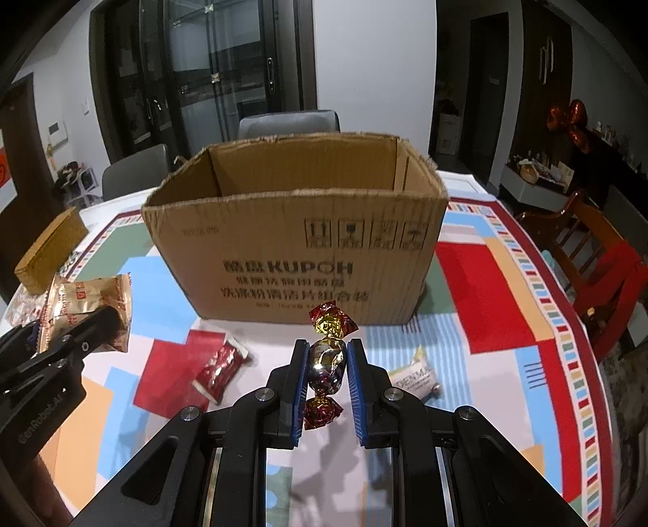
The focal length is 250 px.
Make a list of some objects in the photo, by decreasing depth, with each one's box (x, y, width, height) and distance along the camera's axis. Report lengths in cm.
cardboard box: [437, 113, 23, 42], 254.1 cm
gray chair: [238, 110, 102, 29], 72.2 cm
gray chair: [102, 144, 69, 57], 63.7 cm
red cloth: [435, 242, 101, 112], 24.2 cm
red cloth: [133, 330, 92, 89], 19.9 cm
red candy packet: [192, 335, 59, 70], 19.4 cm
cardboard box: [142, 133, 307, 191], 16.1 cm

